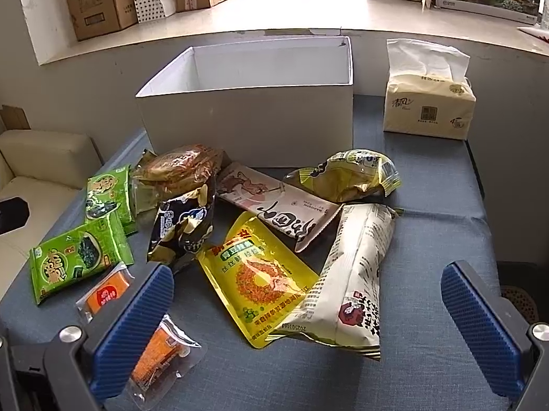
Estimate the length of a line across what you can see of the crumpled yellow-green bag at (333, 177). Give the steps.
Real size ≈ 12.6 cm
Opposite edges: (284, 181), (398, 173)
Size in pixels = √((398 − 284)² + (181 − 173)²) = 114 px
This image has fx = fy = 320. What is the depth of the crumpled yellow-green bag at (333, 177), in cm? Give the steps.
Distance = focal length × real size / size in pixels = 320 × 12.6 / 114 = 35.4 cm
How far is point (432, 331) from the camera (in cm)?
24.4
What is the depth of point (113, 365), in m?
0.06
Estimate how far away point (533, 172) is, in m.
0.59
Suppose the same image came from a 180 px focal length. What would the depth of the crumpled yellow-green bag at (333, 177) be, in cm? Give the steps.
Distance = focal length × real size / size in pixels = 180 × 12.6 / 114 = 19.9 cm
